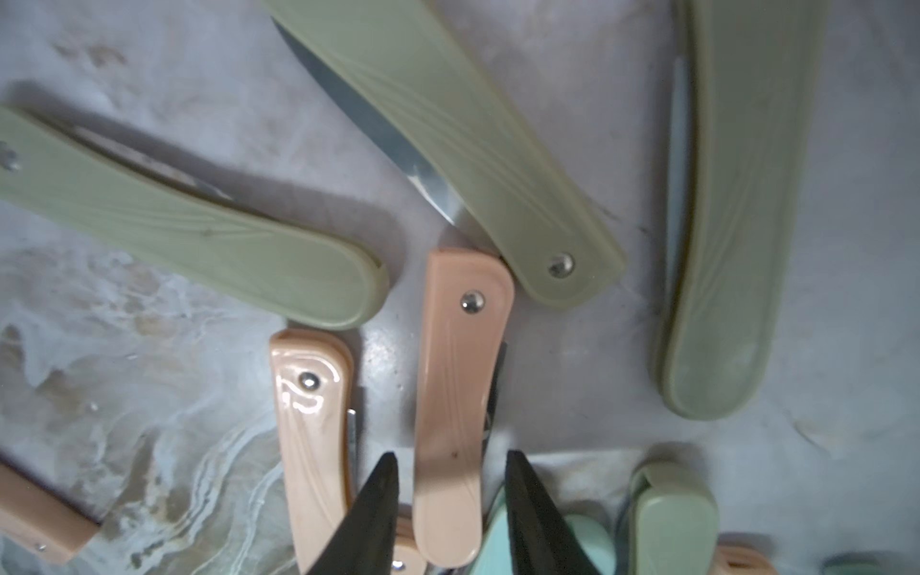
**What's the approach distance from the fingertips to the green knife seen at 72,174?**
Looks like 0.5 inches.

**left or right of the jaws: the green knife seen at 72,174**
Left, no doubt.

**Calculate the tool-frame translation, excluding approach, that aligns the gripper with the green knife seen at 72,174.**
Move 3.4 inches to the left and 3.0 inches up.

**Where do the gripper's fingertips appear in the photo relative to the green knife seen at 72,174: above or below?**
In the photo, the gripper's fingertips are below the green knife seen at 72,174.

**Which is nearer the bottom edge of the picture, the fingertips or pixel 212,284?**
The fingertips are nearer the bottom of the picture than pixel 212,284.

